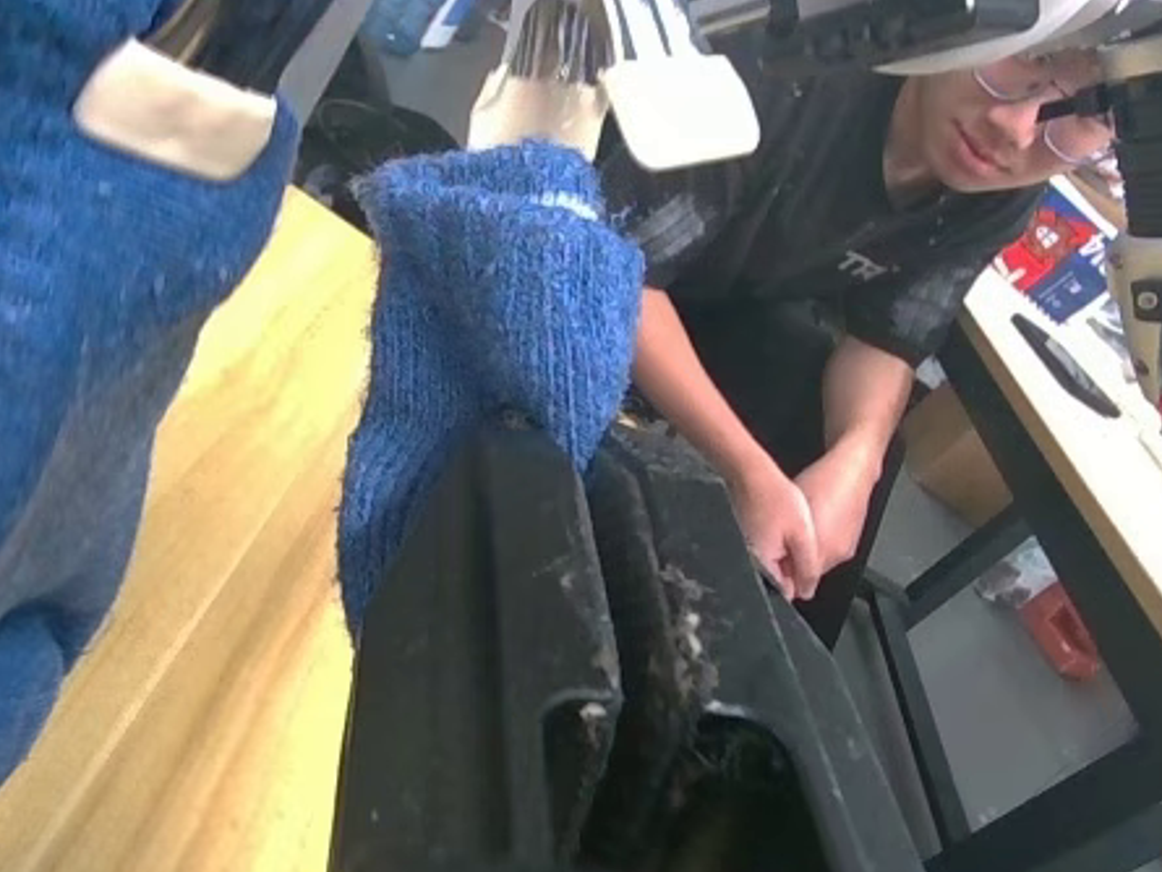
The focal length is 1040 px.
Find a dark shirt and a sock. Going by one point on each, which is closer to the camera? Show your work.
Dark shirt: at (792, 220), depth ≈ 90.9 cm
Sock: at (507, 283), depth ≈ 8.9 cm
Compare the depths: 8.9 < 90.9
Closer to the camera: sock
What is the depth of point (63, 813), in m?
0.300
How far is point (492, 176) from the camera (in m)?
0.096
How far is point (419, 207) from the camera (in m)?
0.093
